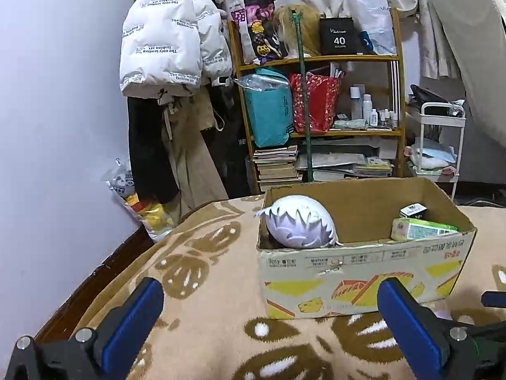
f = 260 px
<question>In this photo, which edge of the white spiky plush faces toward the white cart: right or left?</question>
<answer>right</answer>
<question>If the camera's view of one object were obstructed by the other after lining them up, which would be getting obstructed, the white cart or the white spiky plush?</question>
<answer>the white cart</answer>
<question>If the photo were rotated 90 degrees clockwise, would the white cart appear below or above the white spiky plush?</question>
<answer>below</answer>
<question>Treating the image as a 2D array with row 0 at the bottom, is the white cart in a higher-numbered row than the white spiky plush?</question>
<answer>yes</answer>
